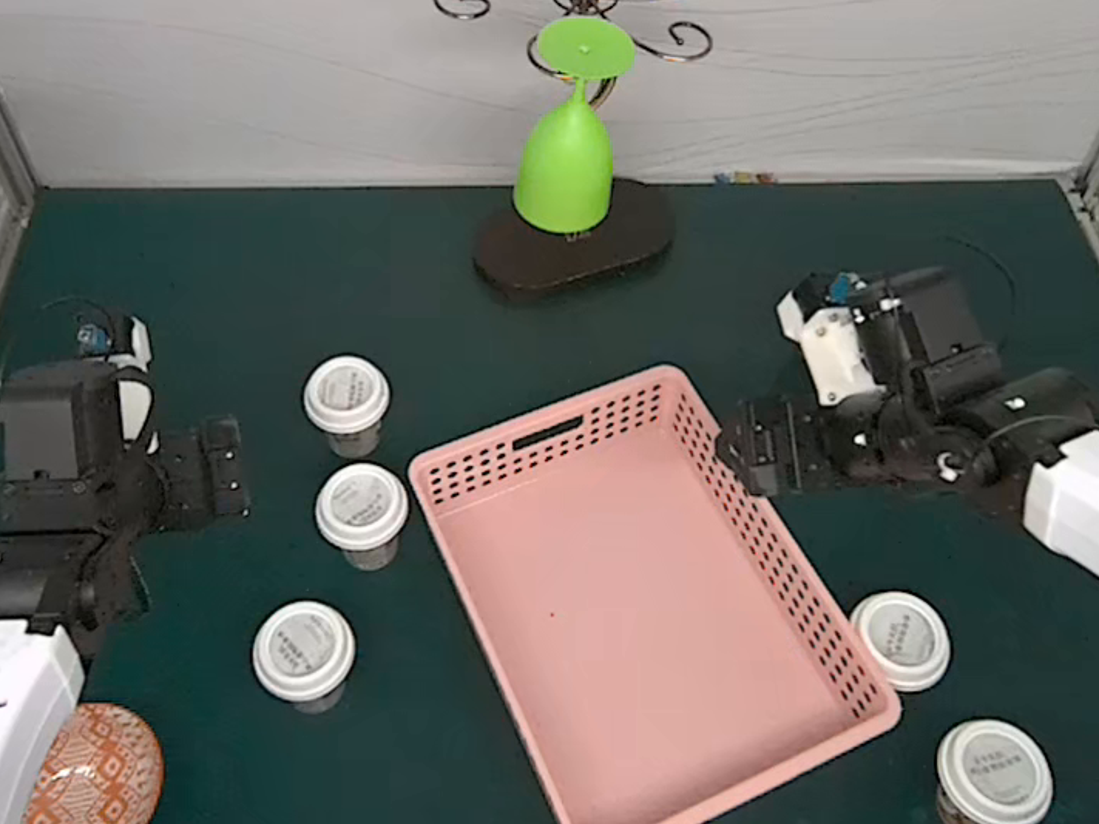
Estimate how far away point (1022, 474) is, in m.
0.573
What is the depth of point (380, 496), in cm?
91.9
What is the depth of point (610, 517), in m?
0.985
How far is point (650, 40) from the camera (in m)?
0.880
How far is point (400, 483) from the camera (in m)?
0.918
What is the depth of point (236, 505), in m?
0.751
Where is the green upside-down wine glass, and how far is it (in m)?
(564, 162), 0.924 m
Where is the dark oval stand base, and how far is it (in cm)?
(513, 256), 117.0 cm
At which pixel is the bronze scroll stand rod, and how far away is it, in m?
(598, 2), 0.940 m
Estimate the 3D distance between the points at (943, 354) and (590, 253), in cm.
55.1
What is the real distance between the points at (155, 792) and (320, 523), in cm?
22.0
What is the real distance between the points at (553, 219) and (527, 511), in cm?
25.5
